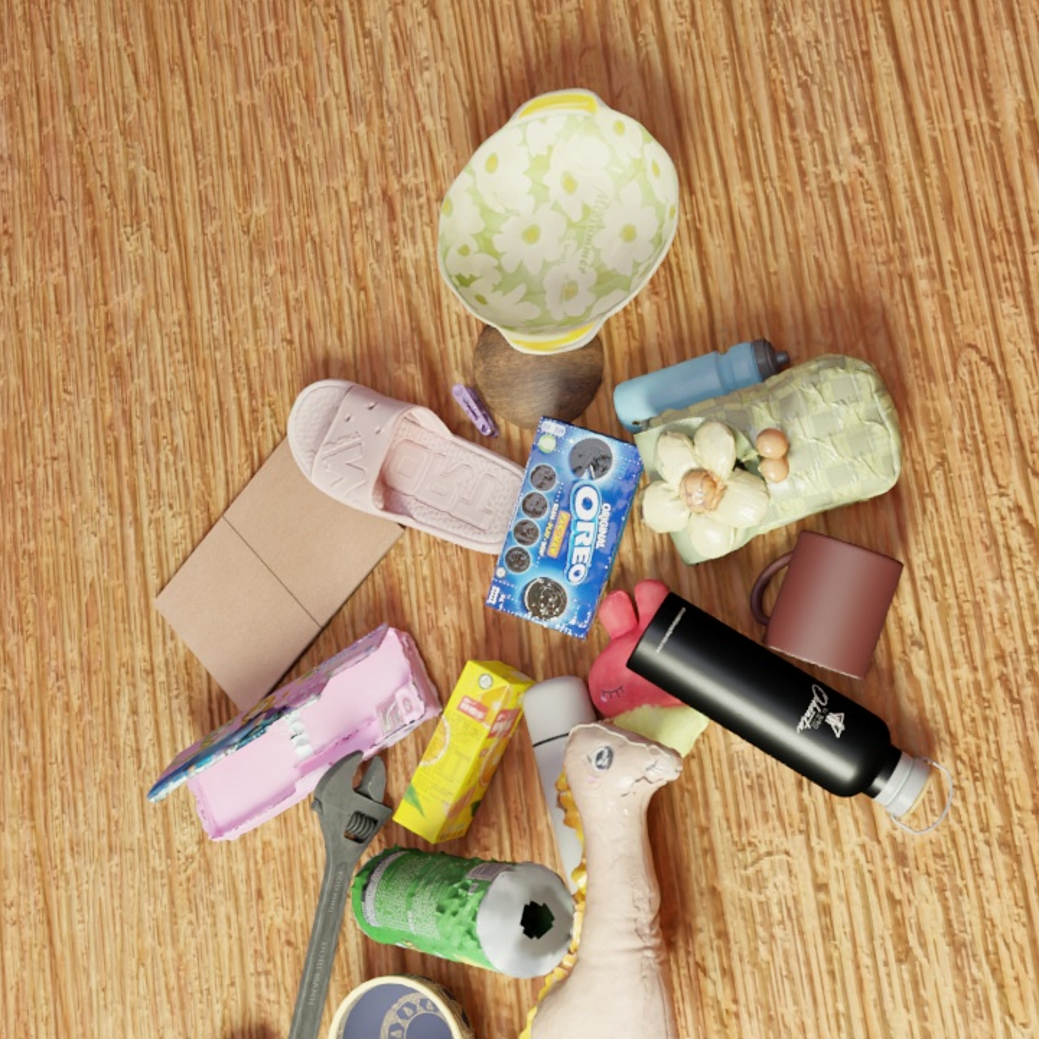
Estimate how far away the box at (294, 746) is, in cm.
103.7
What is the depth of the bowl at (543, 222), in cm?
100.8
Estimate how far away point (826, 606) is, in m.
0.875
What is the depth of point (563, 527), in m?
0.968
